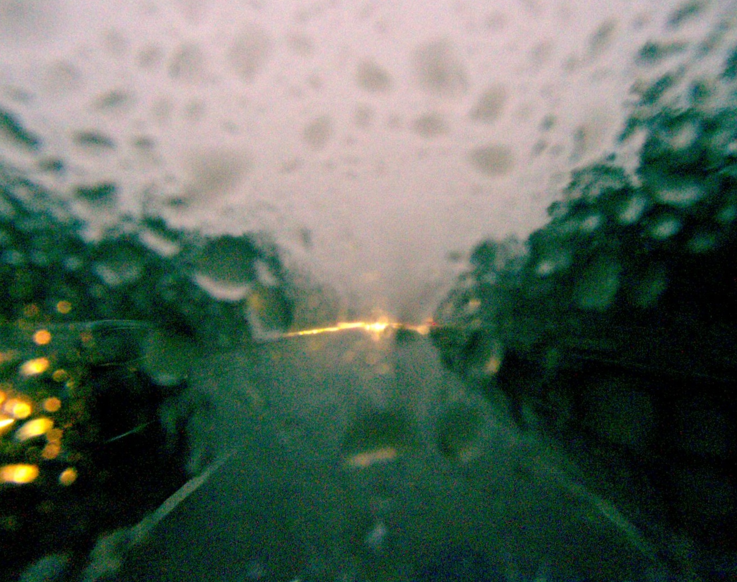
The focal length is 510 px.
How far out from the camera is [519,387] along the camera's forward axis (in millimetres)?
10506

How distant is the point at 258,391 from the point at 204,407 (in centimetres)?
410

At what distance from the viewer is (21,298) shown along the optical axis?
41.4 metres

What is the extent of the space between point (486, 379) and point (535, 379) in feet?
4.61

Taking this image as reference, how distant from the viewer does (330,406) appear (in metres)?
10.1

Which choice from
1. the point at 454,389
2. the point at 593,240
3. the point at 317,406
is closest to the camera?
the point at 317,406

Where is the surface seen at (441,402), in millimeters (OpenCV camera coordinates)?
(1484, 2267, 10081)

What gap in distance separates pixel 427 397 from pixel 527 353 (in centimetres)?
283

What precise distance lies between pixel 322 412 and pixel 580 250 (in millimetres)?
63057

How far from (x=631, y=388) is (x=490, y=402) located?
3500mm

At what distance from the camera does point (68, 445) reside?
15.5 ft

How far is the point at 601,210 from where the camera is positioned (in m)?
63.0

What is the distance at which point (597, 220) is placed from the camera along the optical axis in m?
64.4

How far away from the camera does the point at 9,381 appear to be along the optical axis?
6.01m

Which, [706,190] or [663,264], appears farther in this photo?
[706,190]

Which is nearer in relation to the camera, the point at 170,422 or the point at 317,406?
the point at 170,422

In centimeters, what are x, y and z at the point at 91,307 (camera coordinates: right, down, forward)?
(-1330, 83, 2445)

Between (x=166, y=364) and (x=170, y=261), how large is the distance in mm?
41626

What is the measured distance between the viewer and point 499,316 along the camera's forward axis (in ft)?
49.0

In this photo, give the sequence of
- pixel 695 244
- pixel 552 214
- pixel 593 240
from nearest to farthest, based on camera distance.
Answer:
1. pixel 695 244
2. pixel 593 240
3. pixel 552 214

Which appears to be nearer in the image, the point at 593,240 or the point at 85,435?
the point at 85,435

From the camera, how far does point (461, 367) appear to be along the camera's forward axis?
15621 mm

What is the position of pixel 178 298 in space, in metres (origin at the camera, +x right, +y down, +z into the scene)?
(-16.67, 0.72, 44.50)
